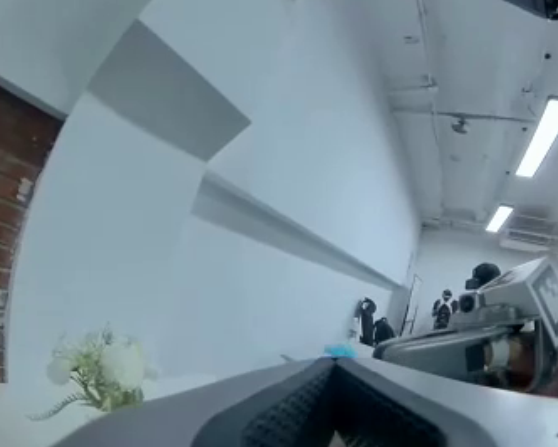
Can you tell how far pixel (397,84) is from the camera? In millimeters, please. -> Roughly 1988 millimeters.
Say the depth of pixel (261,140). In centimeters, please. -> It's 102.5 centimeters away.
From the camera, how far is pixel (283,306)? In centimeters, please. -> Somewhere near 156.9 centimeters.
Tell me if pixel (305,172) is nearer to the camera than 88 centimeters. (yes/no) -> no
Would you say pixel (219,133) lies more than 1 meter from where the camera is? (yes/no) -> no
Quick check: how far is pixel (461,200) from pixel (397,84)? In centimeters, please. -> Around 299.2 centimeters, point to point.
